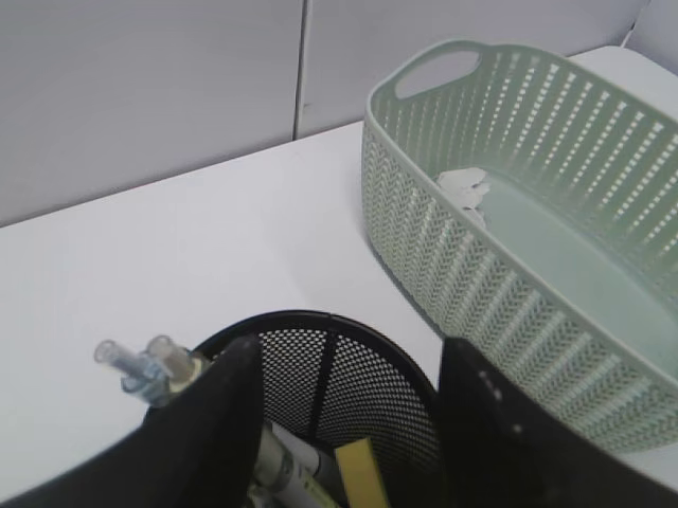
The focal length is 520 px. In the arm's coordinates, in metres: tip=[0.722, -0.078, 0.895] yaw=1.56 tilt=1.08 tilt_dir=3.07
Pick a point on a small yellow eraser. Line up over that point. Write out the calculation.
Small yellow eraser: at (363, 484)
Spot straight below the gripper: (321, 457)
Gap right in the picture ≈ 0.014 m
Gap up in the picture ≈ -0.005 m
Picture right, in the arm's axes = (cos(yaw), sin(yaw)) = (cos(1.56), sin(1.56)) = (0.011, 1.000)
Picture up, in the arm's axes = (-sin(yaw), cos(yaw)) = (-1.000, 0.011)
Move = gap right * picture right + gap up * picture up = 0.014 * (0.011, 1.000) + (-0.005) * (-1.000, 0.011) = (0.005, 0.014) m
Target = tip + move = (0.722, -0.078) + (0.005, 0.014) = (0.727, -0.064) m
Distance to move = sqrt(0.005^2 + 0.014^2) = 0.015 m
Lined up before the move (within 0.02 m)? 0.015 < 0.02, so yes
